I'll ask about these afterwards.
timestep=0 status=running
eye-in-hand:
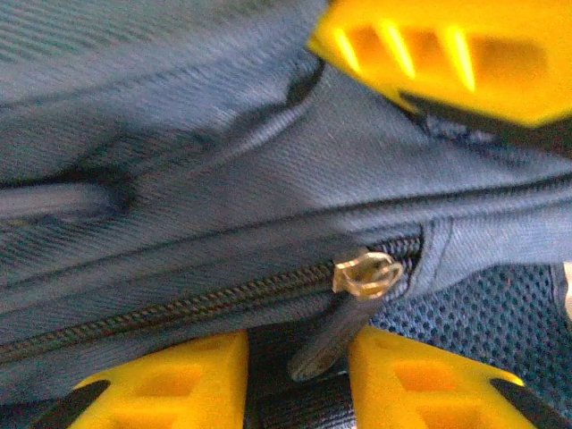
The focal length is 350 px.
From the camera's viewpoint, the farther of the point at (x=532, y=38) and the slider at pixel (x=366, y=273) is the slider at pixel (x=366, y=273).
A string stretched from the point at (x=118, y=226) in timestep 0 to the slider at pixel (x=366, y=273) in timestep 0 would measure 52 millimeters.
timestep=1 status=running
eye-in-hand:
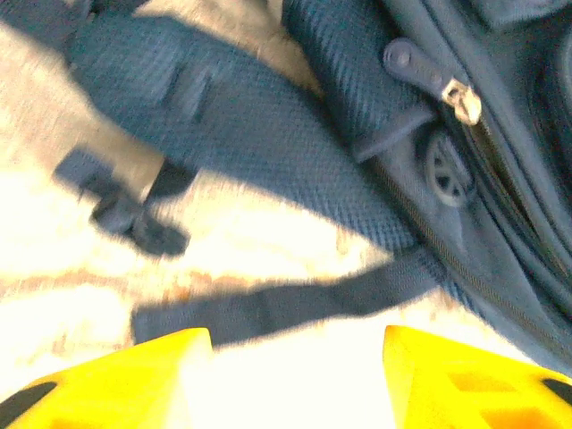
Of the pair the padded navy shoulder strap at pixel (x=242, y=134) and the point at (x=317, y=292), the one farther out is the point at (x=317, y=292).
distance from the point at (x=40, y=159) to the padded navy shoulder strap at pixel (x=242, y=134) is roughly 87 millimeters
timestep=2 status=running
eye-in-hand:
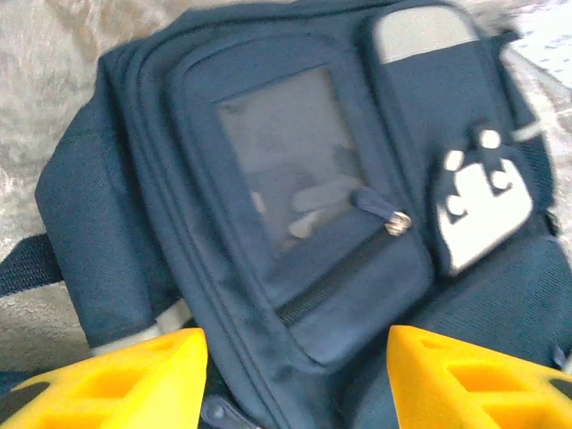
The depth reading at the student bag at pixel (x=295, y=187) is 190 millimeters.
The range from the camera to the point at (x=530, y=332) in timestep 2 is 261 millimeters.
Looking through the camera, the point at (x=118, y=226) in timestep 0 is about 67 millimeters away.
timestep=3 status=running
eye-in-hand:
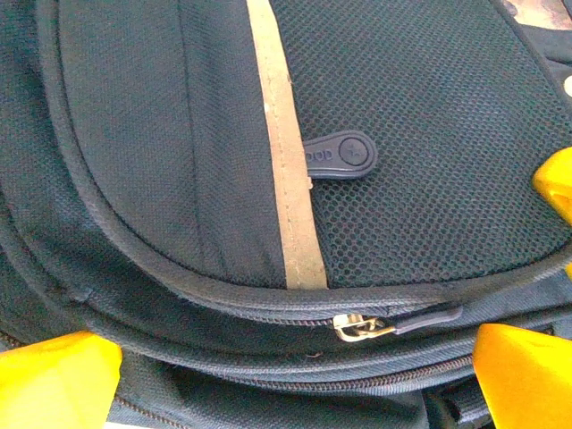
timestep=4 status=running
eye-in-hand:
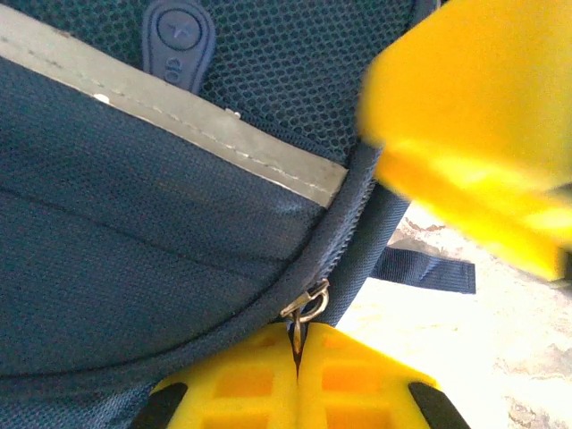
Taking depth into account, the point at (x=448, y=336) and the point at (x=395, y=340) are 52 millimeters apart.
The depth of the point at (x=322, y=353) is 73 millimeters.
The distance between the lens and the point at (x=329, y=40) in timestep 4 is 83 millimeters.
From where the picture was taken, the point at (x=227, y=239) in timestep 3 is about 89 millimeters away.
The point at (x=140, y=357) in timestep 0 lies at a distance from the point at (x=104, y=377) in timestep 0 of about 13 millimeters.
